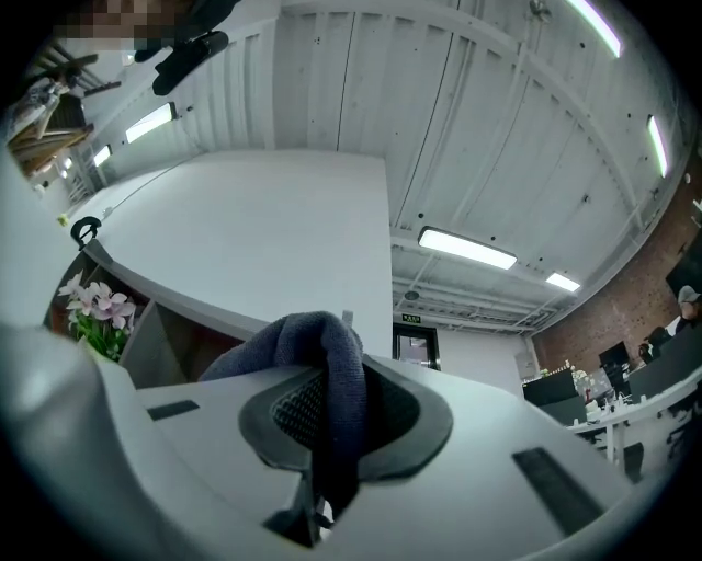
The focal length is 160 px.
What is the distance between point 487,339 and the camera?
291.2 cm

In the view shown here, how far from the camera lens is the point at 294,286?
33.9cm

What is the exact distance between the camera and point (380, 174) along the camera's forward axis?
93.3cm

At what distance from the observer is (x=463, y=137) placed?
1022mm

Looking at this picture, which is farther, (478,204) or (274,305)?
(478,204)

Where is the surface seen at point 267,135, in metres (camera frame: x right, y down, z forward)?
(-0.719, -1.198, 1.073)

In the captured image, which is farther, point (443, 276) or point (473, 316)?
point (473, 316)

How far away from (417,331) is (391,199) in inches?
102.58

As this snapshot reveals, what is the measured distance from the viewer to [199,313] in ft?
0.461

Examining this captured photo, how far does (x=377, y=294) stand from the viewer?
0.354 meters

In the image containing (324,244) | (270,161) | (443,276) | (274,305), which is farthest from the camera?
(443,276)

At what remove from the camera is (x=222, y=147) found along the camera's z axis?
1.225 meters

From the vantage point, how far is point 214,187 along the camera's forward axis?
2.058 ft

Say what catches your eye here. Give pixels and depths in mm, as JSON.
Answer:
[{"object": "cloth", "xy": [333, 374], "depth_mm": 77}]

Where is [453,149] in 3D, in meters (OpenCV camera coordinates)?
(0.903, -1.119, 1.123)

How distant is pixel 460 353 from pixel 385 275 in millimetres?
3463

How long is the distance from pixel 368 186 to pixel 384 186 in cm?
9.7

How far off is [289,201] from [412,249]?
171.1 cm
